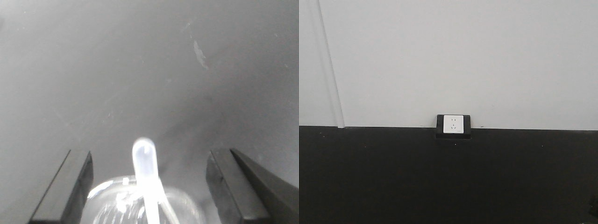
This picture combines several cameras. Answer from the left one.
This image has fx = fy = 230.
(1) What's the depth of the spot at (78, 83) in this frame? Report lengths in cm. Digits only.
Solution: 29.3
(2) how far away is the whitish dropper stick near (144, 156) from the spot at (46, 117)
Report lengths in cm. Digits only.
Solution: 14.9
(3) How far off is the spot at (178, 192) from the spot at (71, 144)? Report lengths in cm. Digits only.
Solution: 13.5
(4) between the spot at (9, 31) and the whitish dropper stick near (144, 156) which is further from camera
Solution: spot at (9, 31)
